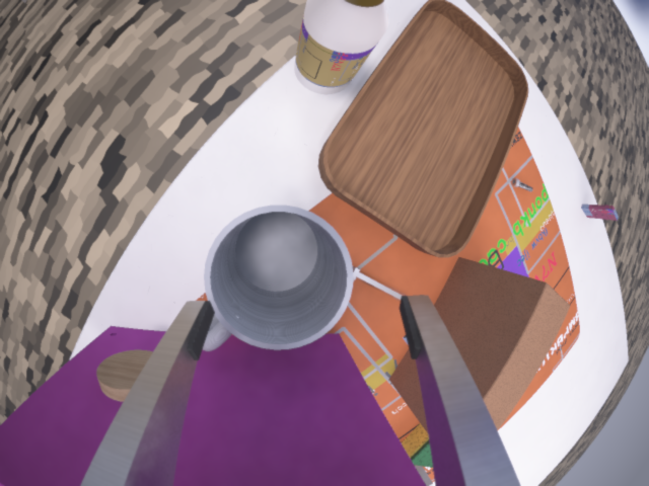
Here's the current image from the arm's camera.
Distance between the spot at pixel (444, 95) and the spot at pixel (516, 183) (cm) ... 11.8
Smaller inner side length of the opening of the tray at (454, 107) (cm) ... 14.0
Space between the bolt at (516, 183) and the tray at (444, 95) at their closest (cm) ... 3.6
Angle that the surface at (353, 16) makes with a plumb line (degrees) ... 28
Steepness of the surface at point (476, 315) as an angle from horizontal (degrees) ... 90
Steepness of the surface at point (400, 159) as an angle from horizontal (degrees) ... 0
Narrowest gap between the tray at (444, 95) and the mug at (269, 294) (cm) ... 2.8
